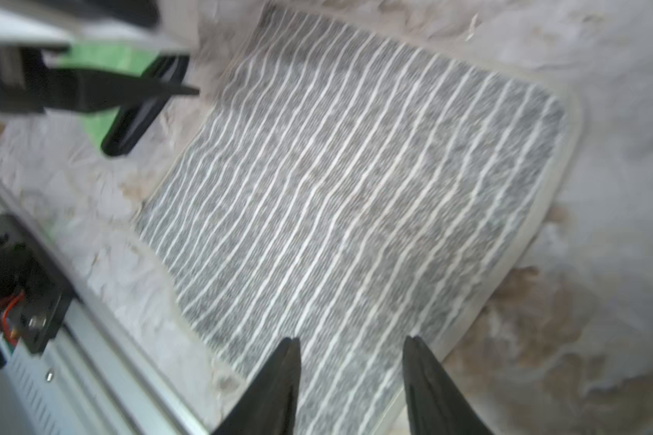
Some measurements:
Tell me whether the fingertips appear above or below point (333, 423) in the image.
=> above
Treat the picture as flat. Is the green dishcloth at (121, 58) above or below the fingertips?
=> above
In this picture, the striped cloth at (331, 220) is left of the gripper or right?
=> left
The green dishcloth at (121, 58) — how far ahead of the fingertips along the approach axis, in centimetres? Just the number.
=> 24.0
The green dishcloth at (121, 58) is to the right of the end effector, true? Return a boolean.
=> false
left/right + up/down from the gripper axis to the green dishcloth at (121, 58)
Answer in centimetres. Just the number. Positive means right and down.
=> [-24.5, -9.2]
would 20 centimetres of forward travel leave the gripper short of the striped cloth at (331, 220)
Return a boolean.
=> false
